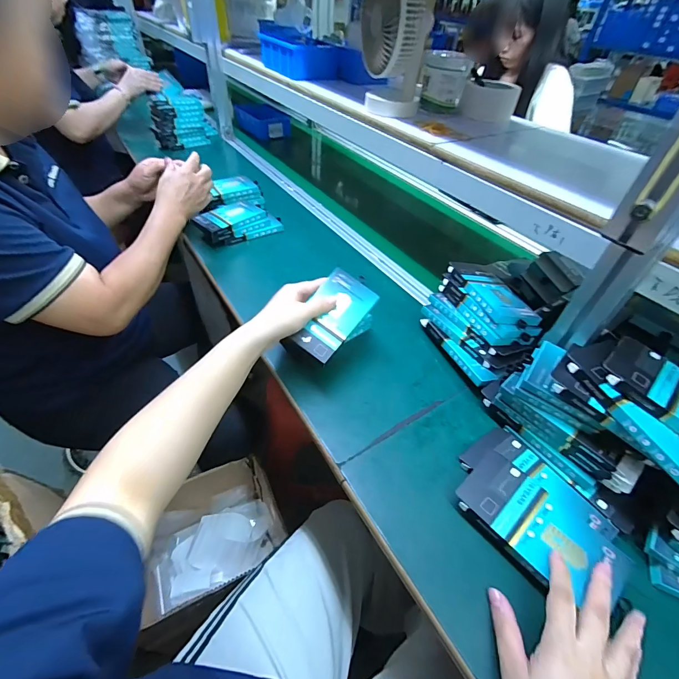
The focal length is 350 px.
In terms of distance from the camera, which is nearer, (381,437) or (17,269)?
(381,437)

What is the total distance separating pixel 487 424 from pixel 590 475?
0.116 meters

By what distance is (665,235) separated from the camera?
0.309m

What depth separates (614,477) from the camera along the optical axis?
1.183 ft

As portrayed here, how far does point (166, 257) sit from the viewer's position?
24.07 inches

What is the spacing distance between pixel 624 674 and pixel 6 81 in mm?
978

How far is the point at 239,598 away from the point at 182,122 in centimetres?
117.1

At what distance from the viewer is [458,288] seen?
543 mm

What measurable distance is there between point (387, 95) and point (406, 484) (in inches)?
34.69

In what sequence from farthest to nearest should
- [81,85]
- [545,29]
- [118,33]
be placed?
1. [118,33]
2. [81,85]
3. [545,29]

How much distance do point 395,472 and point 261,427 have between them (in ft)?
1.492

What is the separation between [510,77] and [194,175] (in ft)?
3.422

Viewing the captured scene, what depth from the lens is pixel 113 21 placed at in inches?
53.56

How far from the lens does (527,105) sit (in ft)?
3.575

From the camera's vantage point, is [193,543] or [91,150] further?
[91,150]

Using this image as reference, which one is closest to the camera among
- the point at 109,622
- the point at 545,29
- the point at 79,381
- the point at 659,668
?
the point at 109,622

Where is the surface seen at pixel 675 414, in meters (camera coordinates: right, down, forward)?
(0.308, 0.069, 0.322)

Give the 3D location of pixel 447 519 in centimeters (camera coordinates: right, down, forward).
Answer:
(11.7, 19.6, 38.2)

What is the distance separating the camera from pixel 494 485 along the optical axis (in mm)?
377

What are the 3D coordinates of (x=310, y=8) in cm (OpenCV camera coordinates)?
(-8.9, -100.6, 106.8)

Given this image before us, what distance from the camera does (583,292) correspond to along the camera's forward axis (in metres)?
0.390

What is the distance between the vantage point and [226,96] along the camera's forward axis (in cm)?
107.3

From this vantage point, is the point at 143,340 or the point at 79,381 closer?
the point at 79,381
